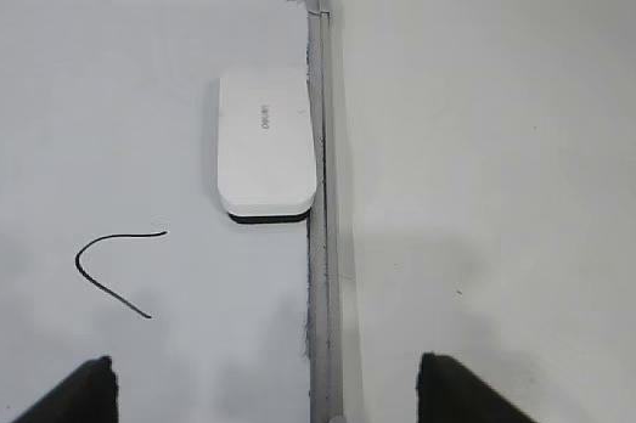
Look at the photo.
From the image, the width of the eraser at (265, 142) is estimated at 2.5 in.
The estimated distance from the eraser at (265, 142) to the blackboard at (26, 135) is 6.7 in.
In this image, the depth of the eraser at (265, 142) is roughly 15.9 in.
